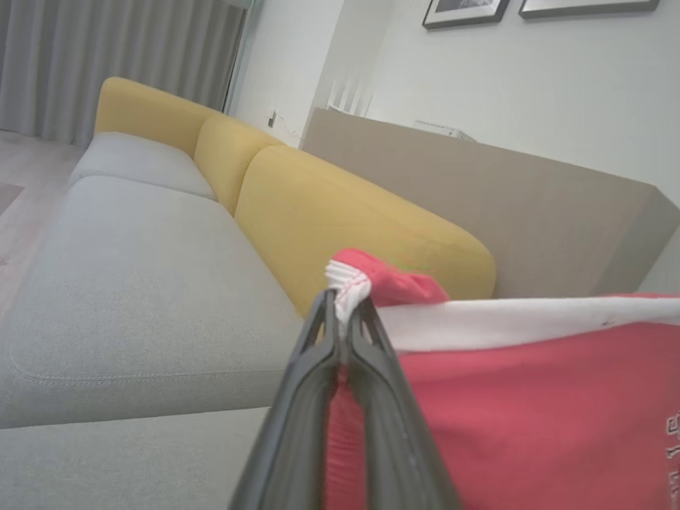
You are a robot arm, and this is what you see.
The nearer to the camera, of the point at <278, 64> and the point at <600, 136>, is the point at <600, 136>.
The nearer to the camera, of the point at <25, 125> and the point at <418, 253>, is the point at <418, 253>.
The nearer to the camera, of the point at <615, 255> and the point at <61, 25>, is the point at <615, 255>.
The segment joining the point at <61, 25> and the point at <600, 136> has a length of 3.63 m.
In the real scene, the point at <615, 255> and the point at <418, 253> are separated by 0.38 m, point to point.
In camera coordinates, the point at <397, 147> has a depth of 1.22 m.
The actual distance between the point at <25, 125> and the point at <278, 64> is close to 2.19 m.
